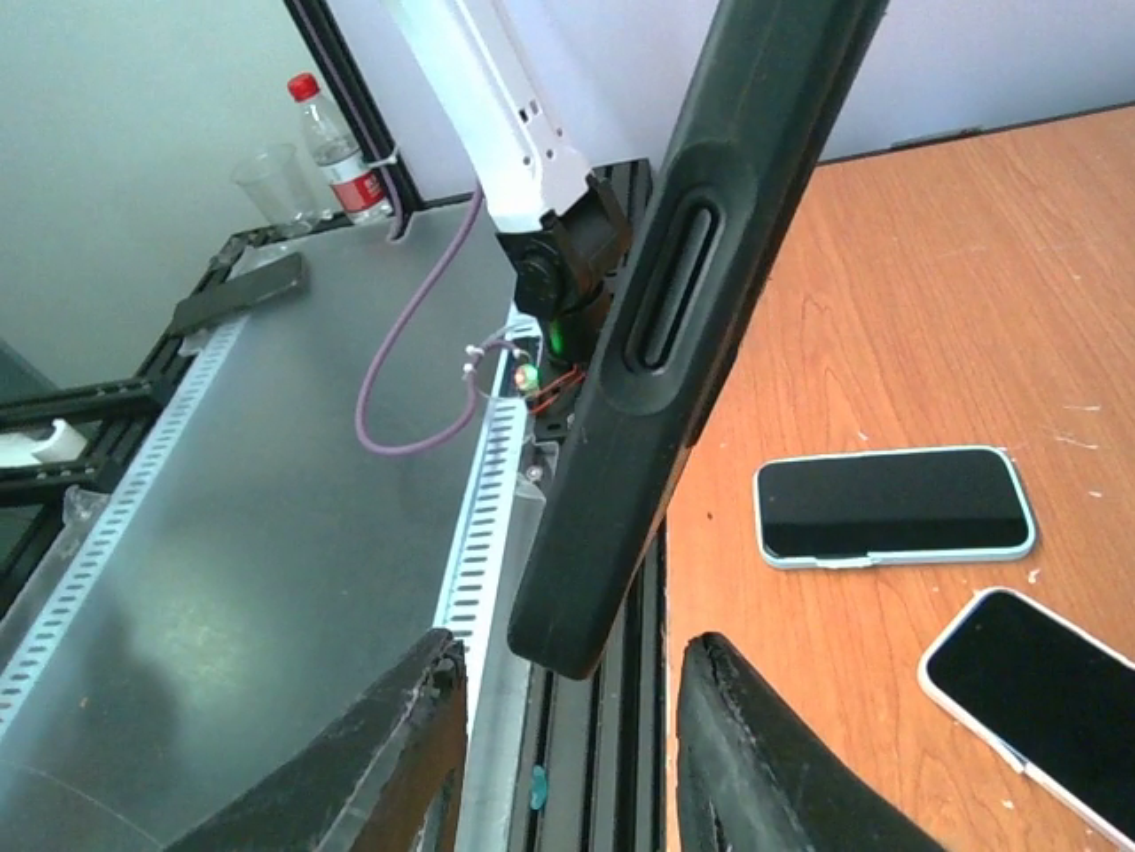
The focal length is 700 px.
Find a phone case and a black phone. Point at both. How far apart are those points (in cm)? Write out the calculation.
Phone case: at (970, 554), depth ~ 39.2 cm
Black phone: at (206, 309), depth ~ 81.7 cm
Difference across the image ~ 69.0 cm
Depth difference = 81.7 - 39.2 = 42.5 cm
Distance = sqrt(difference across the image**2 + depth difference**2) = sqrt(69.0**2 + 42.5**2) = 81.0 cm
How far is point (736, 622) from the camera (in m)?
0.411
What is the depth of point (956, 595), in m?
0.387
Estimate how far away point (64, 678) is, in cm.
52.3
